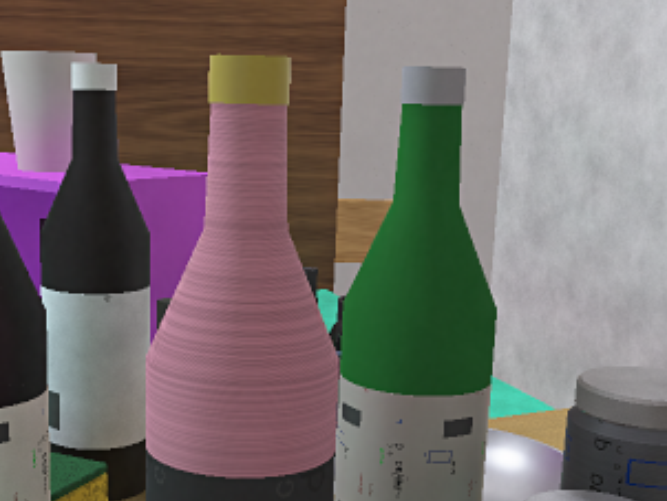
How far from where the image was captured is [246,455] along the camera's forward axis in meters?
0.388

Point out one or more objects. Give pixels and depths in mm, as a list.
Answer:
- cup (40,107): 889 mm
- bottle (414,411): 508 mm

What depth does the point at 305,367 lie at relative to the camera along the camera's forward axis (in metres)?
0.395

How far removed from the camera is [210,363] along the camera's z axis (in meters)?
0.386

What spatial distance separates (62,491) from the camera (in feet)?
2.161

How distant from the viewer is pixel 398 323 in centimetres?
50.4
